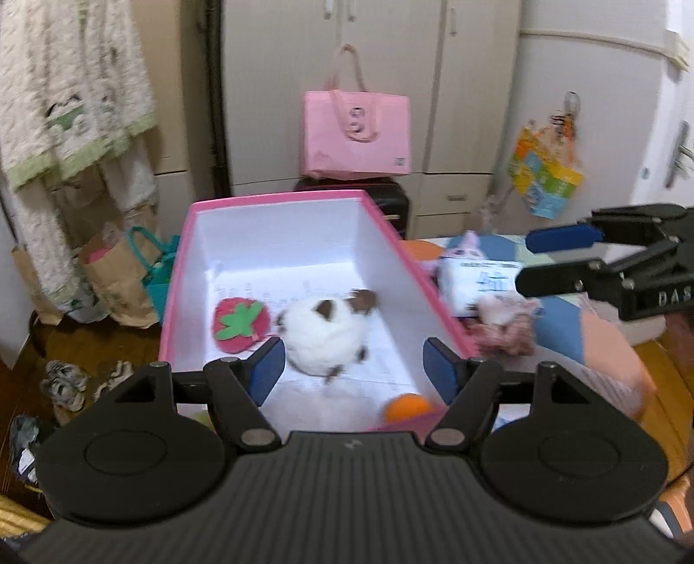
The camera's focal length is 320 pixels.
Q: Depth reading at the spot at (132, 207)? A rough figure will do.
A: Its depth is about 919mm.
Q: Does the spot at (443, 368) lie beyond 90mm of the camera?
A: yes
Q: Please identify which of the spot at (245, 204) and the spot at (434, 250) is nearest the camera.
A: The spot at (245, 204), it seems.
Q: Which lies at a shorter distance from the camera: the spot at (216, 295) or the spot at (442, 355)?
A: the spot at (442, 355)
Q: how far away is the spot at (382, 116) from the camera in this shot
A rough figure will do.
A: Depth: 892mm.
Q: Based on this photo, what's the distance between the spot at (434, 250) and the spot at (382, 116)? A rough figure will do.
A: Estimated: 583mm.
